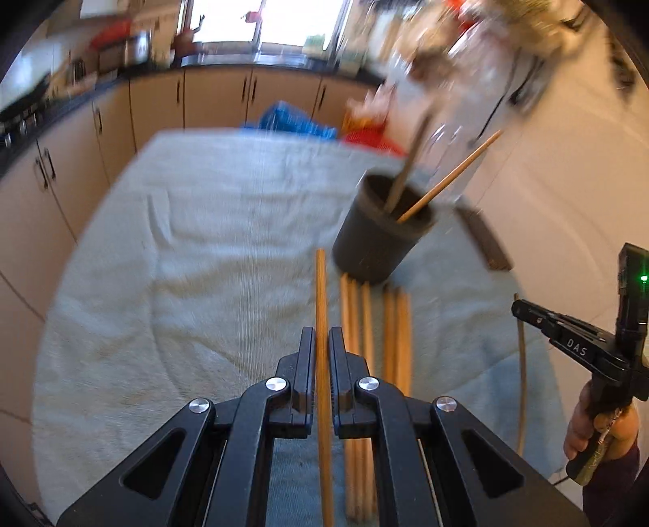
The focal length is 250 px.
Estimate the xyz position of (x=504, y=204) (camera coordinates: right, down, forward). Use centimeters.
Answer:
(48.3, -17.4, 51.7)

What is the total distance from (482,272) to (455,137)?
272 millimetres

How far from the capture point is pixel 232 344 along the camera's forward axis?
0.659 feet

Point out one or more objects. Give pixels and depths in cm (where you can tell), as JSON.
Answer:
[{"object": "dark round cup", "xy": [383, 235], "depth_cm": 22.0}, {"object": "pale blue-grey towel", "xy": [195, 251], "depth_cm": 24.8}, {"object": "bright window", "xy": [267, 22]}]

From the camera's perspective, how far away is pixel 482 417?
0.660 ft

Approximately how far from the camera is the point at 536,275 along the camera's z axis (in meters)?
0.428

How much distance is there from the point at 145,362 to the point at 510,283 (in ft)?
1.790

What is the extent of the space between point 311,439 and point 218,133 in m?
0.533

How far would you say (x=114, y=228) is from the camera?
23.3 centimetres

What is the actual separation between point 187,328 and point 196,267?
6.9 centimetres

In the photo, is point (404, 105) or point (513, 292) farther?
point (404, 105)

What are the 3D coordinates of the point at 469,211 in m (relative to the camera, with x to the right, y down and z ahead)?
(0.317, -0.128, 0.464)

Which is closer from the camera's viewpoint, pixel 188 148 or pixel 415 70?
pixel 188 148

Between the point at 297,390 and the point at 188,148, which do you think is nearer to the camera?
the point at 297,390

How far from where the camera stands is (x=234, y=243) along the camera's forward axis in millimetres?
269

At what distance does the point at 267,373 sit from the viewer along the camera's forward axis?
0.194 m

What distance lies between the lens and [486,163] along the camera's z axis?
0.557 m

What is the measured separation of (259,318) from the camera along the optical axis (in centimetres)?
22.3
